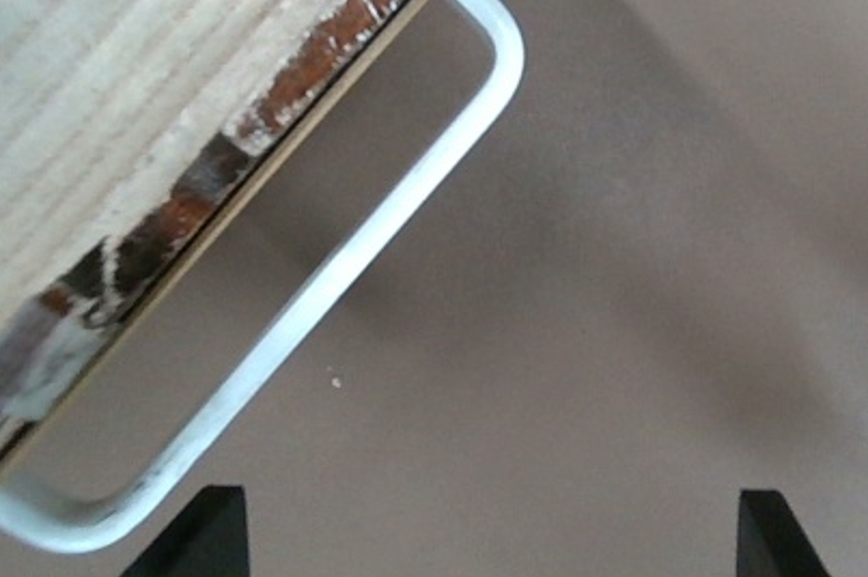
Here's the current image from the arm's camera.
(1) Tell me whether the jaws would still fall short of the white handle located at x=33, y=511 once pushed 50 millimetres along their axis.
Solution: no
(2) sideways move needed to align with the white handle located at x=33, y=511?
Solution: 10.4 centimetres to the left
